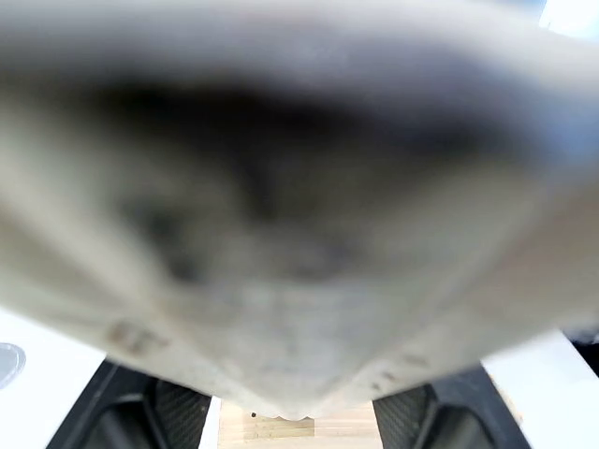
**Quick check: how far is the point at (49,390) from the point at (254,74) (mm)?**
288 mm

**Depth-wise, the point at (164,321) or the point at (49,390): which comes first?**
the point at (164,321)

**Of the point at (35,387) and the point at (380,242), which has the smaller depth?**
the point at (380,242)

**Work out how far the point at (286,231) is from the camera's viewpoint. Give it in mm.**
38 mm

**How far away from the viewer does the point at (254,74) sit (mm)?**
31 mm

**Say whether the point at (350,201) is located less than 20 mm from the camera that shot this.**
nope

